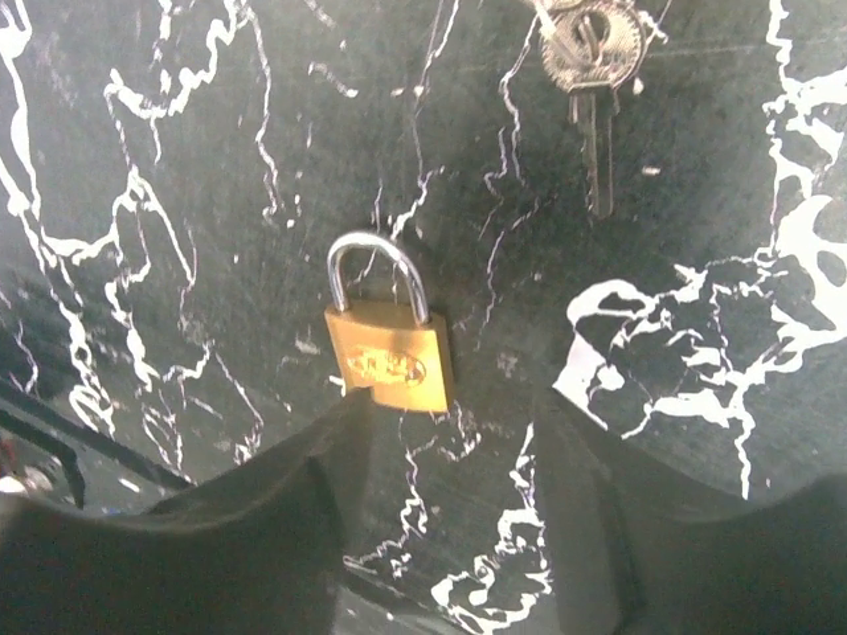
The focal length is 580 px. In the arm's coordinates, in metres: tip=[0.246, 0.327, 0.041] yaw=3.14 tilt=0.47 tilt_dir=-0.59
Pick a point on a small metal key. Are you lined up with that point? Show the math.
Small metal key: at (601, 32)
Spot straight below the gripper: (484, 344)
Error right in the image ≈ 0.023 m
Error up in the image ≈ 0.084 m
Image right, in the arm's axes = (cos(yaw), sin(yaw)) = (cos(3.14), sin(3.14)) = (-1.000, 0.002)
Image up, in the arm's axes = (-sin(yaw), cos(yaw)) = (-0.002, -1.000)
Move = error right × image right + error up × image up = 0.023 × (-1.000, 0.002) + 0.084 × (-0.002, -1.000) = (-0.023, -0.084) m
New position = tip + move = (0.246, 0.327) + (-0.023, -0.084) = (0.223, 0.243) m
Distance to move = √((-0.023)² + (-0.084)²) = 0.087 m
Lined up (within 0.02 m)? 0.087 ≥ 0.02, so no
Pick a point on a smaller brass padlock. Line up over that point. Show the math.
Smaller brass padlock: at (387, 336)
Spot straight below the gripper: (484, 344)
Error right in the image ≈ -0.025 m
Error up in the image ≈ 0.004 m
Image right, in the arm's axes = (cos(yaw), sin(yaw)) = (cos(3.14), sin(3.14)) = (-1.000, 0.002)
Image up, in the arm's axes = (-sin(yaw), cos(yaw)) = (-0.002, -1.000)
Move = error right × image right + error up × image up = -0.025 × (-1.000, 0.002) + 0.004 × (-0.002, -1.000) = (0.025, -0.004) m
New position = tip + move = (0.246, 0.327) + (0.025, -0.004) = (0.271, 0.323) m
Distance to move = √(0.025² + (-0.004)²) = 0.025 m
Lined up before moving (within 0.02 m)? 0.025 ≥ 0.02, so no
